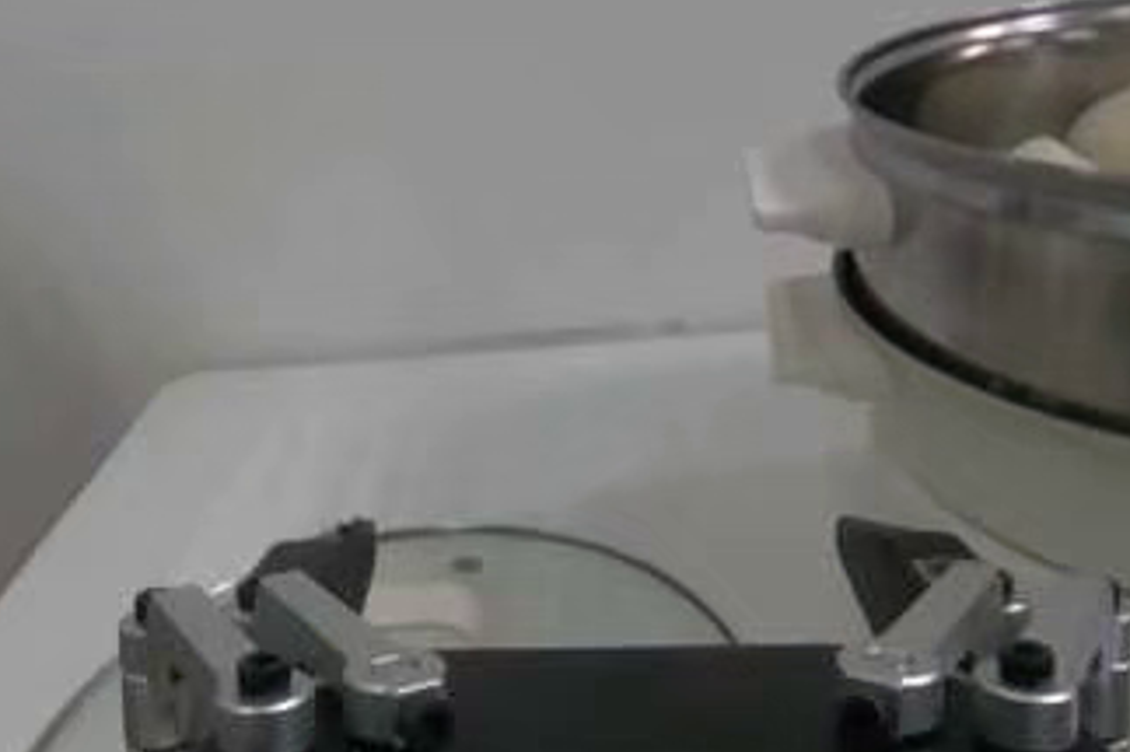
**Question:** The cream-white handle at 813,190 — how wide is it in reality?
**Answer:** Looks like 41 millimeters.

